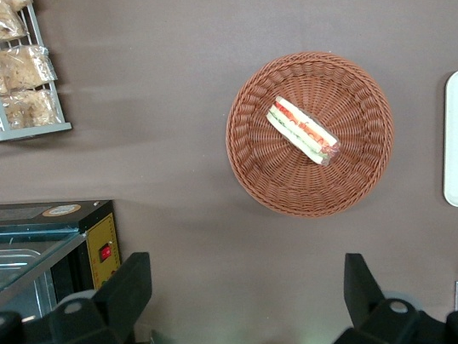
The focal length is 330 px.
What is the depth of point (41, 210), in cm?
61.2
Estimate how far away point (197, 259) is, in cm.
68.3
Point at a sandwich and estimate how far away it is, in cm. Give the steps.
Location: (302, 131)
Edges: (292, 142), (312, 118)
Span in the image = sqrt((312 - 292)^2 + (142 - 118)^2) = 31 px
Real span: about 5.1 cm
Depth = focal length * real span / span in the image = 330 * 5.1 / 31 = 54.3 cm
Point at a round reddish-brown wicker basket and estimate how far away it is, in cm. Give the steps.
Location: (255, 174)
Edges: (226, 134), (392, 134)
Span in the image = 392 - 226 = 166 px
Real span: about 29.2 cm
Depth = focal length * real span / span in the image = 330 * 29.2 / 166 = 58.0 cm
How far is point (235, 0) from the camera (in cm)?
58.9
